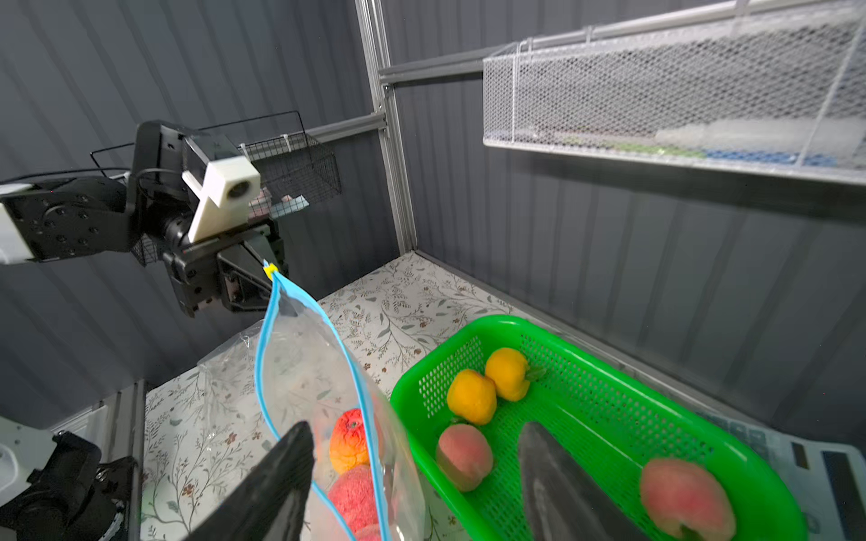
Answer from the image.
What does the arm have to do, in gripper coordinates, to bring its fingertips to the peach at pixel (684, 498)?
right 26.6 centimetres, then down 24.6 centimetres, then forward 11.6 centimetres
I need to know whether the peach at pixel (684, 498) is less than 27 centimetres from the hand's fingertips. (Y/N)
N
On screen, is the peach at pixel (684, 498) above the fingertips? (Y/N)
N
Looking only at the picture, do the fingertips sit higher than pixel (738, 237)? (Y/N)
N
